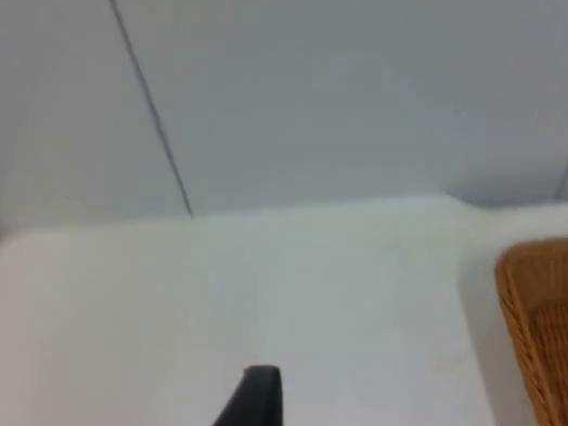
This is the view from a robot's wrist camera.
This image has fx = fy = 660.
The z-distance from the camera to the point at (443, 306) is 638 millimetres.
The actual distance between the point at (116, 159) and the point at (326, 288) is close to 239 millimetres.
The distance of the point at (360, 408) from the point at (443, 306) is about 132 millimetres.
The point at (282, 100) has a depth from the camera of 589 millimetres.
